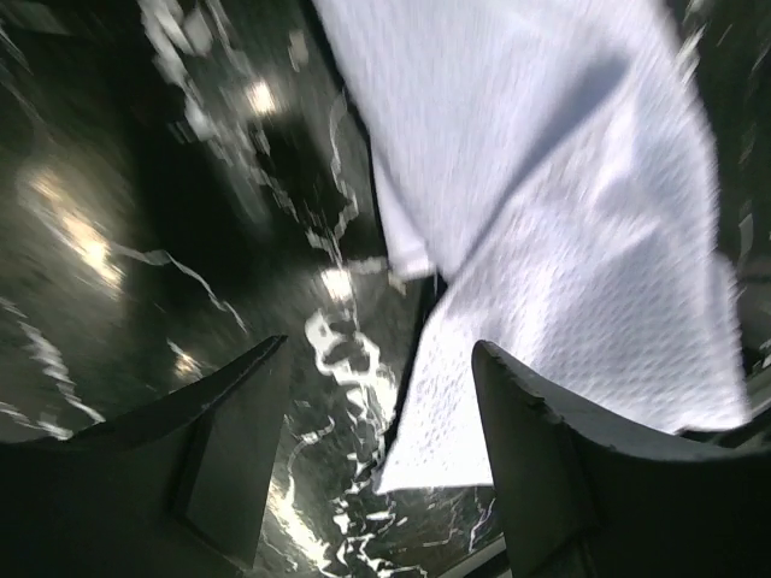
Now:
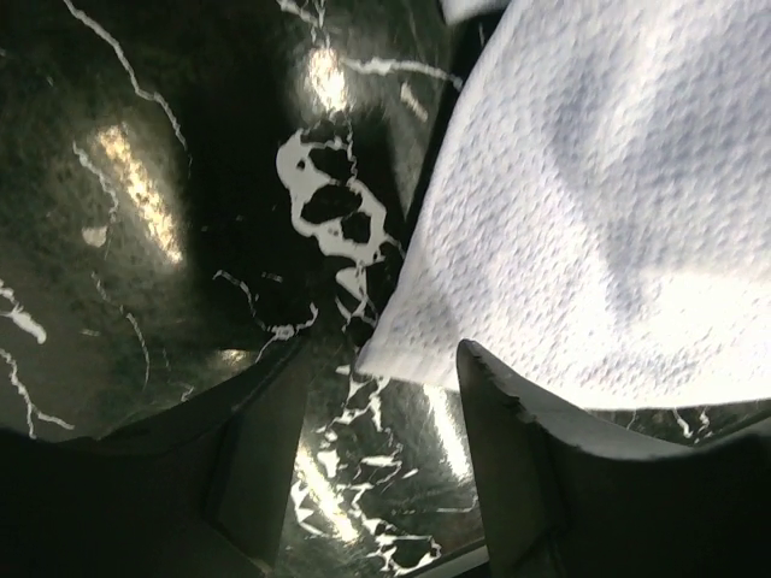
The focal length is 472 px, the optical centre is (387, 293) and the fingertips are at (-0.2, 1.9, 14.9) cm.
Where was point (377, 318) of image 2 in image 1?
[376, 418]
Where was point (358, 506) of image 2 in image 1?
[364, 551]
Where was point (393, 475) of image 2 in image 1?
[389, 524]
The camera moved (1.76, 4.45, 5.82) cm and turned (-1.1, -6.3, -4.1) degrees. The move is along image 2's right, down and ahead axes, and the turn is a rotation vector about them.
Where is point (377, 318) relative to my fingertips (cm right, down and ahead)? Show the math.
In image 1: (376, 418)
Lens distortion: small
With the camera's turn undone = (376, 418) rotated by (1.1, 6.3, 4.1) degrees = (419, 409)
Shift in y = 409 - 318 = 91 px
Pixels from centre = 409 - 293 = 116 px
Depth = (focal length * move down - pixels from centre * move ahead) / shift = (472 * 4.45 - 116 * 5.82) / 91 = (2100.4 - 675.12) / 91 = 1425.28 / 91 = 15.7 cm
Right of the camera = (x - centre x) * depth / focal length = (377 - 387) * 15.7 / 472 = -0.3 cm
Down from the camera = (y - centre y) * depth / focal length = (318 - 293) * 15.7 / 472 = 0.8 cm
Offset = (right, down, depth) - fingertips = (-0.3, 0.8, 15.7) - (-0.2, 1.9, 14.9) = (-0.1, -1.1, 0.8) cm
Between the fingers? maybe
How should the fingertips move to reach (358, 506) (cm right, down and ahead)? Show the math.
In image 1: (364, 551)
Lens distortion: small
With the camera's turn undone = (364, 551) rotated by (1.1, 6.3, 4.1) degrees = (398, 539)
Shift in x = 398 - 358 = 40 px
Pixels from centre = 398 - 387 = 11 px
Depth = (focal length * move right - pixels from centre * move ahead) / shift = (472 * 1.76 - 11 * 5.82) / 40 = (830.72 - 64.02) / 40 = 766.7 / 40 = 19.2 cm
Right of the camera = (x - centre x) * depth / focal length = (358 - 387) * 19.2 / 472 = -1.2 cm
Down from the camera = (y - centre y) * depth / focal length = (506 - 293) * 19.2 / 472 = 8.7 cm
Offset = (right, down, depth) - fingertips = (-1.2, 8.7, 19.2) - (-0.2, 1.9, 14.9) = (-1.0, 6.8, 4.3) cm
Between the fingers? no
